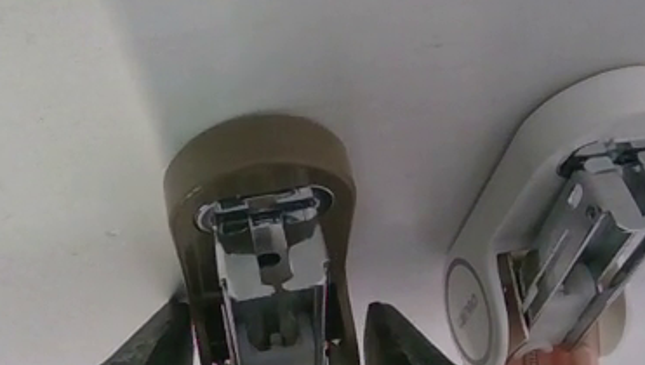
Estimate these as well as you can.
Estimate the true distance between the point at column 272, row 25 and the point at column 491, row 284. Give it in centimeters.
6.9 centimeters
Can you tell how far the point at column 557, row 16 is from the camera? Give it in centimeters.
9.8 centimeters
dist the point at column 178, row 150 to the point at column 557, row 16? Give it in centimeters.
5.3 centimeters
